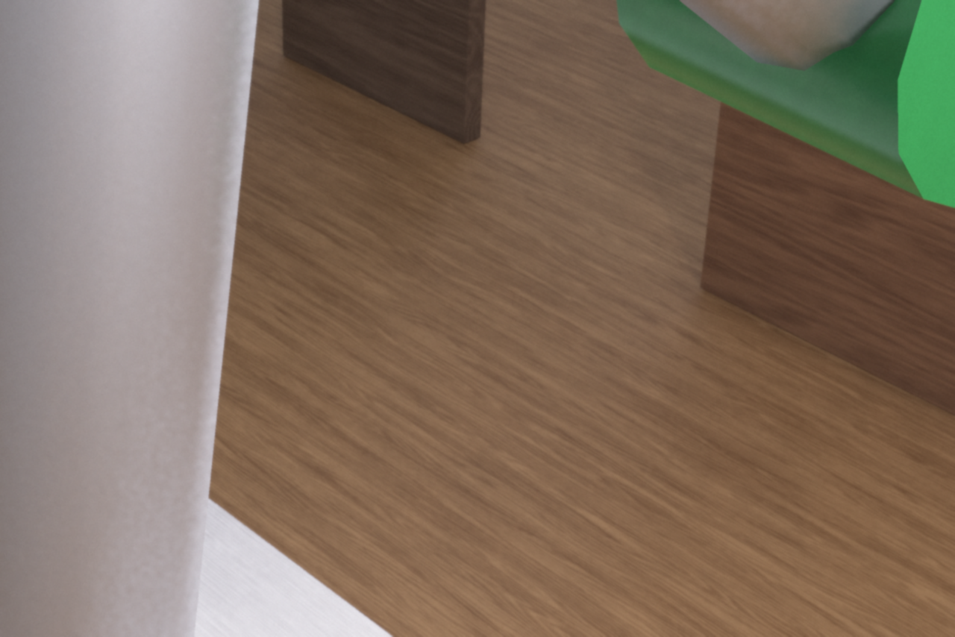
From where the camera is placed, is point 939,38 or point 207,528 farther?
point 207,528

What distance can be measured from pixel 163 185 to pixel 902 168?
24.2cm

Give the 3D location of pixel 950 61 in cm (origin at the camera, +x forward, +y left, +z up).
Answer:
(43.8, -11.0, 6.0)

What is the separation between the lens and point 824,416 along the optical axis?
89.67 inches

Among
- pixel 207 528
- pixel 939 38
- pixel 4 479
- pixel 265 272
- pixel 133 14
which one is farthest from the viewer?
pixel 265 272

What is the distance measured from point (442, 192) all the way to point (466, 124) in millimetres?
174

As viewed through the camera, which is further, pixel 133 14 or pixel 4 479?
pixel 4 479

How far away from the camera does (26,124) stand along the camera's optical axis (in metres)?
0.24

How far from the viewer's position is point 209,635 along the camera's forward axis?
28.36 inches

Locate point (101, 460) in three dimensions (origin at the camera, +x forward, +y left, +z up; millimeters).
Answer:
(266, 53, -20)

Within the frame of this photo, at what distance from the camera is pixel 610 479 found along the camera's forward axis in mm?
2148

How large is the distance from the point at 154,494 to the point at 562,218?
96.04 inches

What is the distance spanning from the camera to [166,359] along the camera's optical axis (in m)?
0.27

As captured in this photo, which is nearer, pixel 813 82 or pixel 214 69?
pixel 214 69

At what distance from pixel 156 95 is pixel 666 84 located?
293.4cm

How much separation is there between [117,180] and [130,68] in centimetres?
1.6

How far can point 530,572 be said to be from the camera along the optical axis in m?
2.00

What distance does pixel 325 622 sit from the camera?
72.9 centimetres

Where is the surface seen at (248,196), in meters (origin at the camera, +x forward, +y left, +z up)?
(2.727, 0.331, 0.177)

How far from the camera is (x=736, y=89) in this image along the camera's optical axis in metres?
0.48

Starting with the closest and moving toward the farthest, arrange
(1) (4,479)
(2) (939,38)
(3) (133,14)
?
(3) (133,14)
(1) (4,479)
(2) (939,38)

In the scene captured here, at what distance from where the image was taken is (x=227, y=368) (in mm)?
2322

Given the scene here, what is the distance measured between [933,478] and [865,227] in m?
0.32
